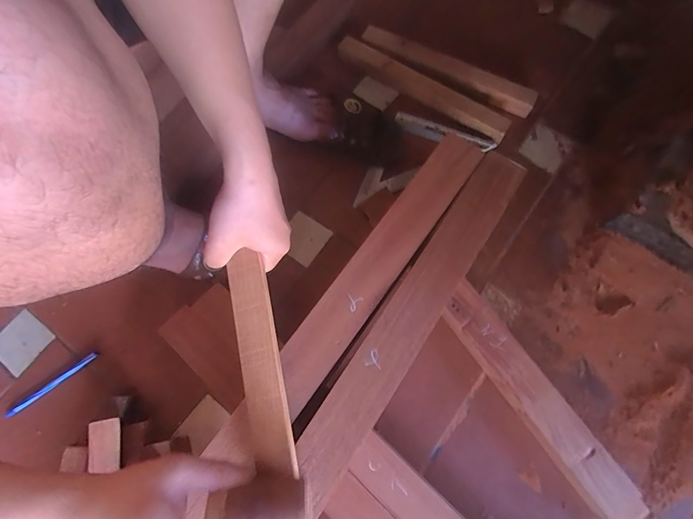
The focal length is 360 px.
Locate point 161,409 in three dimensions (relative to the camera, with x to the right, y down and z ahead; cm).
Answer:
(-26.8, 21.7, 52.6)

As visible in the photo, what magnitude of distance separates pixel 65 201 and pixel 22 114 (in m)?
0.033

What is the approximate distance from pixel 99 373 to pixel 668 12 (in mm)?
1146

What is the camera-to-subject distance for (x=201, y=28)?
0.291 metres

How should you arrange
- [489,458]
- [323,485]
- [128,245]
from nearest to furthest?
1. [128,245]
2. [323,485]
3. [489,458]

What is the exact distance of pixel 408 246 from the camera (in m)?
0.425

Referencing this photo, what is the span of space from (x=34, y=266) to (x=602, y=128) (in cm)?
77.9

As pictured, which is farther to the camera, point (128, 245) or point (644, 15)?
point (644, 15)

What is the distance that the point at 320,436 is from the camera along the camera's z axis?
0.359 metres

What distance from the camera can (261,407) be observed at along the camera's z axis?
0.327m

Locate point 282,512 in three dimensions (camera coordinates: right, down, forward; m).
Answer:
(-0.047, 0.185, 0.266)

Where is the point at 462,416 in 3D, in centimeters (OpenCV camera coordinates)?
(16.2, 21.8, 50.6)

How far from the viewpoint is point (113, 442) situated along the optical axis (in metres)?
0.446

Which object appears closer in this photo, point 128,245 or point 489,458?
point 128,245

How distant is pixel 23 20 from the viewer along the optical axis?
4.42 inches

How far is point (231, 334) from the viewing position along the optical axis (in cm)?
50.1

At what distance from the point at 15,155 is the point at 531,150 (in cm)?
68.5

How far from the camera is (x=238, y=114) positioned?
0.308 m

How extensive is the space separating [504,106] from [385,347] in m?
0.501

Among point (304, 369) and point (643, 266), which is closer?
point (304, 369)

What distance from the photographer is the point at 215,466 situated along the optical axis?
0.940 ft

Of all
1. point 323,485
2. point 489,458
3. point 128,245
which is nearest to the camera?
point 128,245

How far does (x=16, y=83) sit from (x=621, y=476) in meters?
0.645
